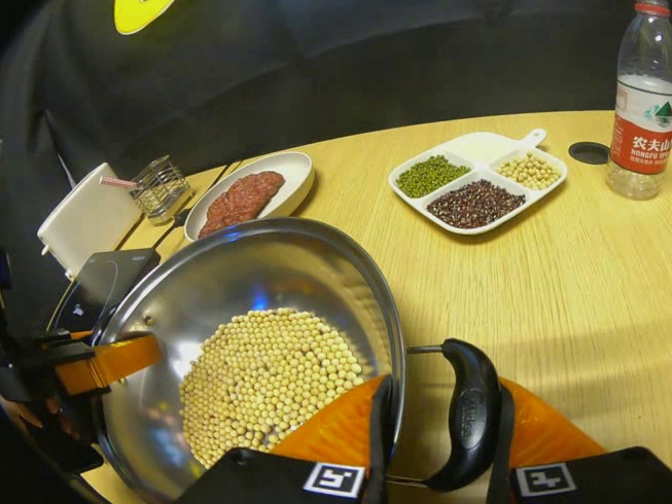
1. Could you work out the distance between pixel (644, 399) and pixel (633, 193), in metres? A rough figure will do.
0.22 metres
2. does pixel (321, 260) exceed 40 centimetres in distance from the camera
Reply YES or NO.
NO
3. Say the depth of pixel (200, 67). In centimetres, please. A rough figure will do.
54 centimetres
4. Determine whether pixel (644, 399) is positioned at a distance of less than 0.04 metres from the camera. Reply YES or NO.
NO
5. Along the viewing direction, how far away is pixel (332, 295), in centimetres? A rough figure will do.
22 centimetres
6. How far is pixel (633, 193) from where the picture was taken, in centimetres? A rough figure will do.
21 centimetres
